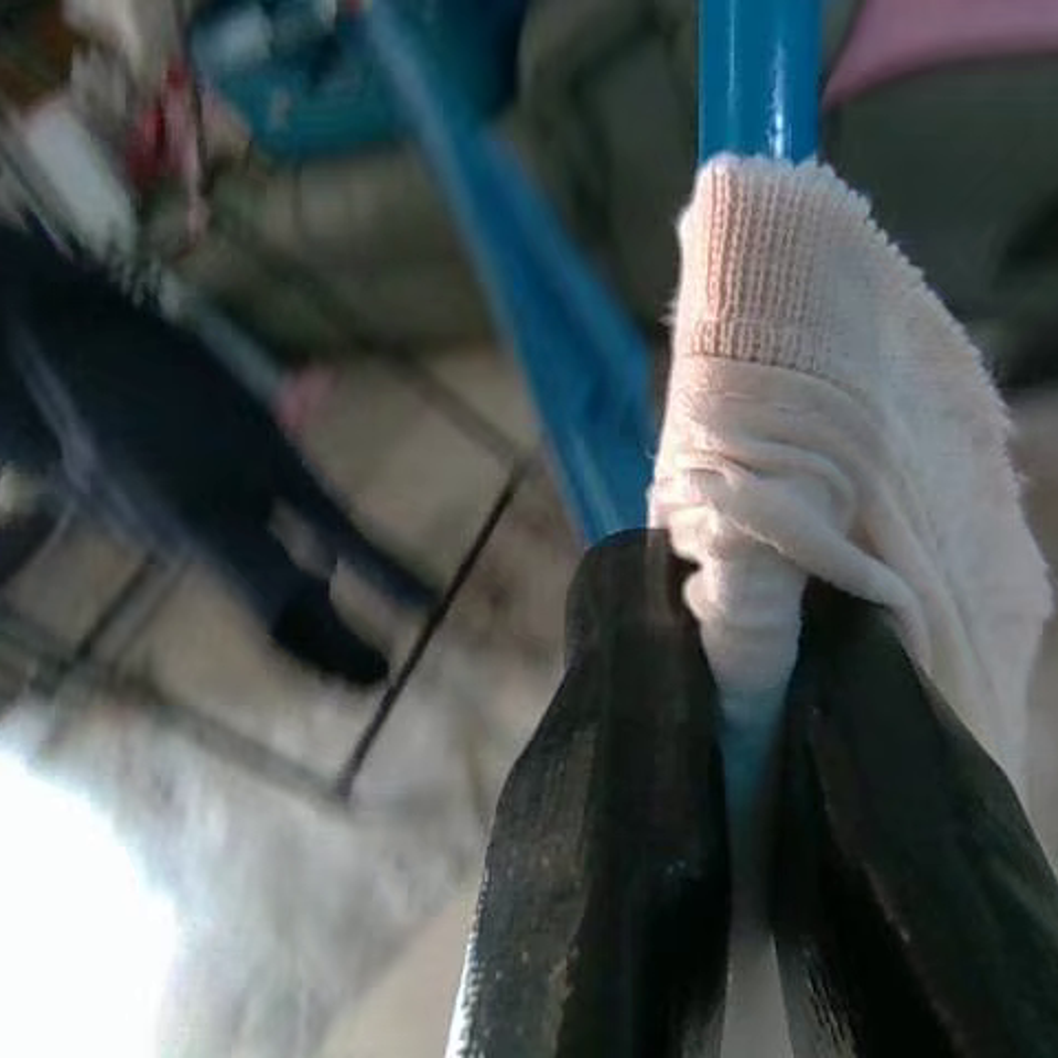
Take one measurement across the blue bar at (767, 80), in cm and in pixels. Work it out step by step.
Actual size ≈ 1.1 cm
Edge pixels: (702, 80), (818, 80)
Size in pixels = 818 − 702 = 116 px
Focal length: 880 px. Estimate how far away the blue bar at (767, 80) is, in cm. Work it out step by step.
Depth = focal length × actual size ÷ size in pixels = 880 × 1.1 ÷ 116 = 8.3 cm
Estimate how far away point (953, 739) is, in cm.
6.1
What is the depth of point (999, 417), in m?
0.11
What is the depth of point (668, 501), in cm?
7.3
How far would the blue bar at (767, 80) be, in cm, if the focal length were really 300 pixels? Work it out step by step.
Depth = focal length × actual size ÷ size in pixels = 300 × 1.1 ÷ 116 = 2.8 cm
